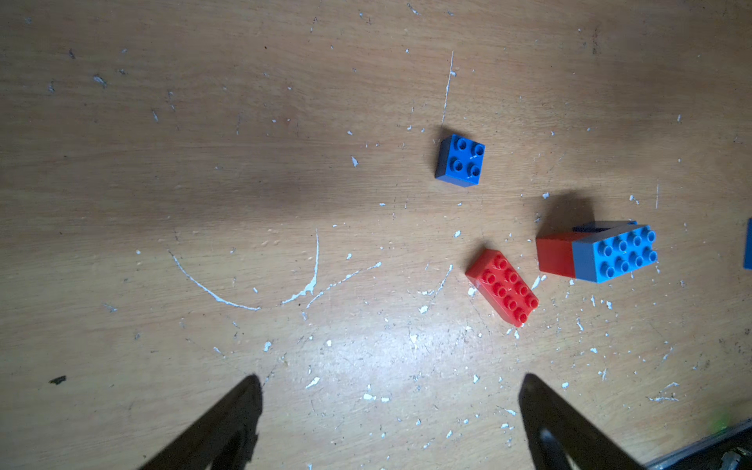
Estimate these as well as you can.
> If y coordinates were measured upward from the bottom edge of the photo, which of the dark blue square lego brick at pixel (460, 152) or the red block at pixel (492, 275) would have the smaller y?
The red block
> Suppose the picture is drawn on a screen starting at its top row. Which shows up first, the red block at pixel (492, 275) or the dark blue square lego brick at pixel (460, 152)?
The dark blue square lego brick
